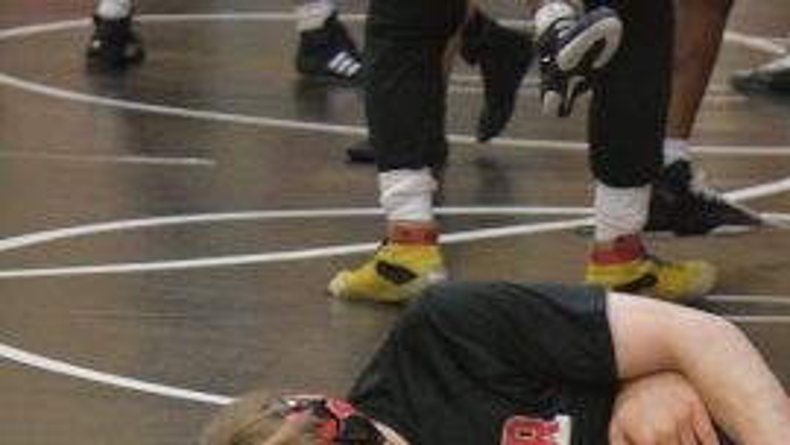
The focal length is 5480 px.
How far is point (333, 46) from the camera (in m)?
17.313
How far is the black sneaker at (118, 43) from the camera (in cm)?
1735.4
